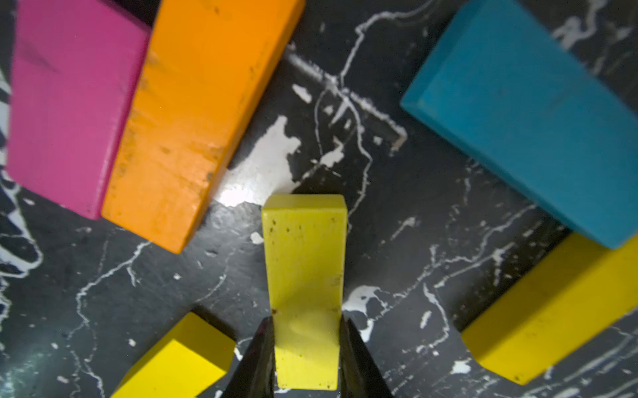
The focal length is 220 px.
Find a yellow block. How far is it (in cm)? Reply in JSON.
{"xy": [304, 220], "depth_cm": 7.3}
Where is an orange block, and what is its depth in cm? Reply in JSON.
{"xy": [218, 42], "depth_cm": 5.8}
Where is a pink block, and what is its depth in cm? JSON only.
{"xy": [80, 42], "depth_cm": 5.7}
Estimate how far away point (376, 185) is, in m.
0.09
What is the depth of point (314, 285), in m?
0.08
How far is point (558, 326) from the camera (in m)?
0.09
